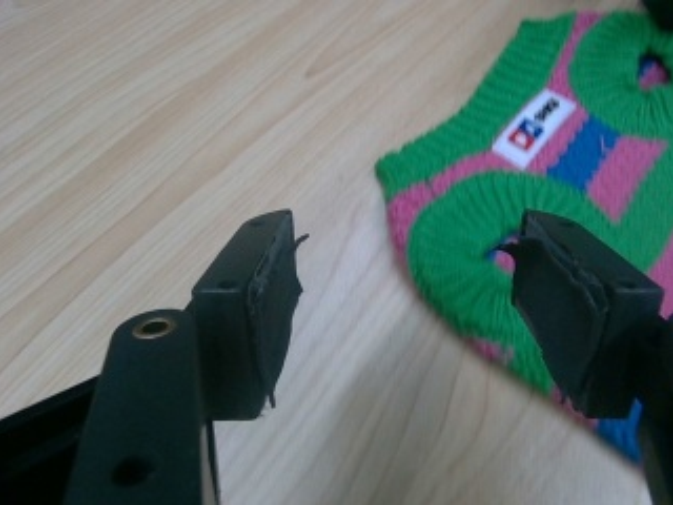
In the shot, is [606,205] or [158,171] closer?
[606,205]

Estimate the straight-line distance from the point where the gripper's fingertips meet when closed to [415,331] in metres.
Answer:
0.039

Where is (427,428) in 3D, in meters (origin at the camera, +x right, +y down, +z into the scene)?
(0.026, 0.049, 0.127)

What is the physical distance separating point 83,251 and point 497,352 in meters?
0.147

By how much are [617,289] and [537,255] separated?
24 millimetres

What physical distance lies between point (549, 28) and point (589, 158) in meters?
0.071

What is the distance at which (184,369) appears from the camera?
6.6cm

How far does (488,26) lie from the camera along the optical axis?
0.683ft

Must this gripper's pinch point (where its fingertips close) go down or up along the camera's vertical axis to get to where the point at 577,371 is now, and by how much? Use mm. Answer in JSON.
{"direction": "down", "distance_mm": 19}

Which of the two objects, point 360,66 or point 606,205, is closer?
point 606,205

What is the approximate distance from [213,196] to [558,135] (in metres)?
0.132

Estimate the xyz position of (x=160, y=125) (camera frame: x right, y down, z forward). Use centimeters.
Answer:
(-7.4, -5.4, 20.0)

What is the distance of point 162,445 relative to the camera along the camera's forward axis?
0.177 ft

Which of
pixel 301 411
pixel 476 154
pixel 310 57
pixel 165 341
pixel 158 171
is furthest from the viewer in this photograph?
pixel 310 57

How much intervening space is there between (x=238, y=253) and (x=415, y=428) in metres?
0.075

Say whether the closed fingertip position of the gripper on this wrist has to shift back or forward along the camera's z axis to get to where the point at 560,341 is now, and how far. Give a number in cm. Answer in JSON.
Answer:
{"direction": "back", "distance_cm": 2.7}

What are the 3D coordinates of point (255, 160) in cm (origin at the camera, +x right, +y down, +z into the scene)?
(-3.1, -3.6, 18.3)

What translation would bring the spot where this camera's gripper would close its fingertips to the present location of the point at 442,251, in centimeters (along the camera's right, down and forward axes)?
(1.5, -0.2, 3.5)

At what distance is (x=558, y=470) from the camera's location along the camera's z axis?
11.7cm

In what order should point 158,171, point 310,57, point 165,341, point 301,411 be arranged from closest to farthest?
point 165,341 → point 301,411 → point 158,171 → point 310,57

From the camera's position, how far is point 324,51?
0.696ft

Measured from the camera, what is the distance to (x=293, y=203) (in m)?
0.171

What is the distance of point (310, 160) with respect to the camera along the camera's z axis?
180 millimetres

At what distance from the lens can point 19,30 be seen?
246 millimetres

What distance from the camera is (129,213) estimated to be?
7.01 inches

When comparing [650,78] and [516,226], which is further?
[650,78]

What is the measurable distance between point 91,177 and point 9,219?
0.033 meters
